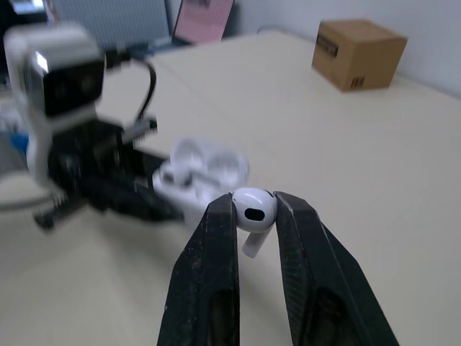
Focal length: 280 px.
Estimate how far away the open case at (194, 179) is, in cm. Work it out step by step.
True span ≈ 4.5 cm
Edge pixels: (172, 204), (225, 147)
Span in the image = sqrt((225 - 172)^2 + (204 - 147)^2) = 78 px
Depth = focal length * true span / span in the image = 280 * 4.5 / 78 = 16.2 cm
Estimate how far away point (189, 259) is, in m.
0.067
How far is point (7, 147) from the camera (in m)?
0.215
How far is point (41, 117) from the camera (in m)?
0.180
